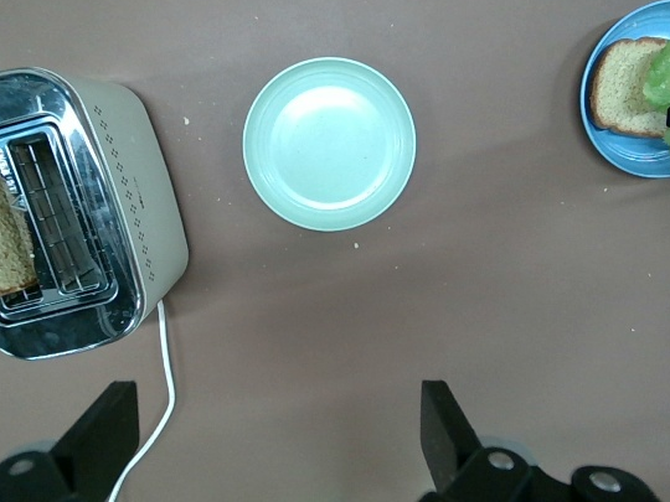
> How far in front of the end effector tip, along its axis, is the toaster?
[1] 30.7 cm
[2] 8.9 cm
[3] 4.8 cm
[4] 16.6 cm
[1] 30.7 cm
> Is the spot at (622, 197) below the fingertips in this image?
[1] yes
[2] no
[2] no
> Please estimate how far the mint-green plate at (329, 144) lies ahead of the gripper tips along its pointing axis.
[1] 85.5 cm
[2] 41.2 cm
[2] 41.2 cm
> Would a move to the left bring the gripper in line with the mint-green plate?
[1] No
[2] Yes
[1] No
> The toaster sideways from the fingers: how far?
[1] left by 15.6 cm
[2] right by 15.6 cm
[1] left by 15.6 cm
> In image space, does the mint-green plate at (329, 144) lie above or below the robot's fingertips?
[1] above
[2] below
[1] above
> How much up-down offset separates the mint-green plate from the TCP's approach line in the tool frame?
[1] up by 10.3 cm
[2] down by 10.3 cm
[1] up by 10.3 cm
